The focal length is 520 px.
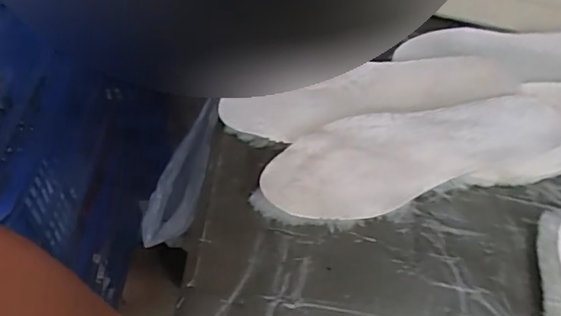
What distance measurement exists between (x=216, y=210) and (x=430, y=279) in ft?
0.589

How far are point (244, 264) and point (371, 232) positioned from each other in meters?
0.108

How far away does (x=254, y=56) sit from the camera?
1.730ft

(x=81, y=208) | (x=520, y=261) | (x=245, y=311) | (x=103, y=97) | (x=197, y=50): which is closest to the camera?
(x=245, y=311)

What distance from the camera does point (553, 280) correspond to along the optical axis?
0.403 m

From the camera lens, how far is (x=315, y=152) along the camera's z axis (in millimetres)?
453

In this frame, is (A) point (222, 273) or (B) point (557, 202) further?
(B) point (557, 202)

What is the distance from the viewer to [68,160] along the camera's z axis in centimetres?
78.8

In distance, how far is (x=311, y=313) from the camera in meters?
0.391

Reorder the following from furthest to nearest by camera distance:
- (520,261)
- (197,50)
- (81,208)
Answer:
1. (81,208)
2. (197,50)
3. (520,261)

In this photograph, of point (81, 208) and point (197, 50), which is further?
point (81, 208)

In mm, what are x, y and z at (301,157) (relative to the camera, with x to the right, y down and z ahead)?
(18, 0, 452)

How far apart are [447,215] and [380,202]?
6.4 cm

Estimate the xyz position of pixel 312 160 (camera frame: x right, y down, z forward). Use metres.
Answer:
(0.028, 0.002, 0.450)

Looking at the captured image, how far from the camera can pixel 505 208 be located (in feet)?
1.508

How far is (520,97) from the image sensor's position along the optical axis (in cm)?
49.3

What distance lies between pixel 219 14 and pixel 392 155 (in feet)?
0.612

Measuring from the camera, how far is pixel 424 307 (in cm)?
39.9

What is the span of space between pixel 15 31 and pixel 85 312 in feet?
1.594

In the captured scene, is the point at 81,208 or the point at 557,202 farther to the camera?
the point at 81,208

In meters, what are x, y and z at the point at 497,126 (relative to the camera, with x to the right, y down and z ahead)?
(0.196, -0.028, 0.473)

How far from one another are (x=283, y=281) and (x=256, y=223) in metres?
0.054

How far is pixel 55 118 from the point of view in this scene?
27.55 inches
